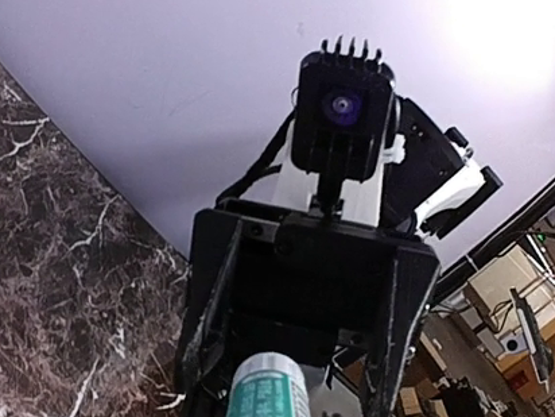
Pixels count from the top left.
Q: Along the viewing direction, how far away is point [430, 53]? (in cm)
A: Roughly 69.9 cm
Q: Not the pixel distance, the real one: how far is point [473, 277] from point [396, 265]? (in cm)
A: Roughly 71.6 cm
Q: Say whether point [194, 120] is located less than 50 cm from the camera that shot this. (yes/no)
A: No
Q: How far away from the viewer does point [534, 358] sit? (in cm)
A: Roughly 65.9 cm
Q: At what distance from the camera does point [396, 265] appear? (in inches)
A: Roughly 7.2 in
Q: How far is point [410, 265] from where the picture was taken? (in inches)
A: Roughly 7.1 in
